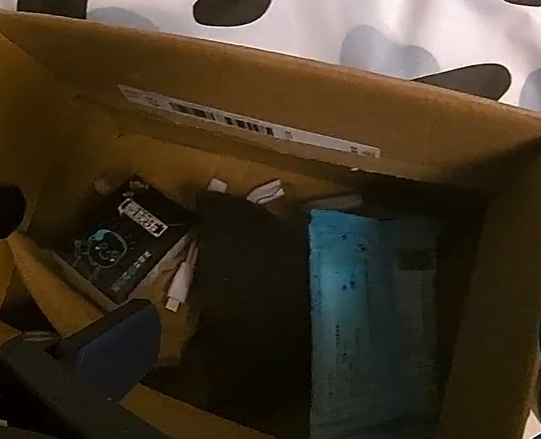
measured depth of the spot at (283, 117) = 243 mm
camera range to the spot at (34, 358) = 86 mm
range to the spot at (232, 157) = 356 mm
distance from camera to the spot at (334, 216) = 299 mm
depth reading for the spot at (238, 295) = 321 mm
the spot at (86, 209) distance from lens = 334 mm
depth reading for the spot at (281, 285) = 312 mm
